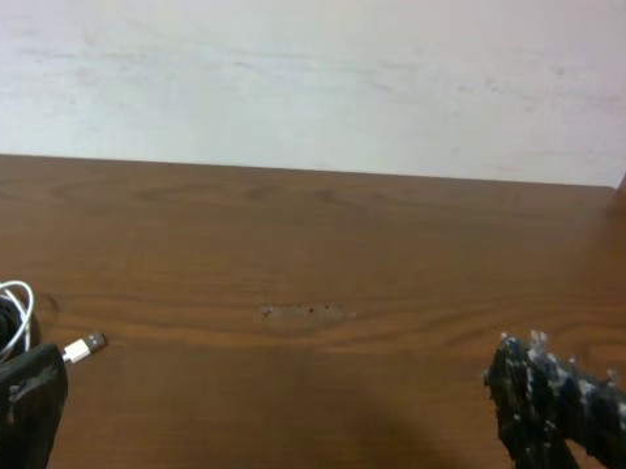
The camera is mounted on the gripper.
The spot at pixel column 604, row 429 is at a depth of 6.7 centimeters.
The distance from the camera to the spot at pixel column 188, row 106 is 55.3 centimeters.
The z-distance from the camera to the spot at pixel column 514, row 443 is 8.7 centimeters.
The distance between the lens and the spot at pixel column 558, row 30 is 57.3 centimeters.
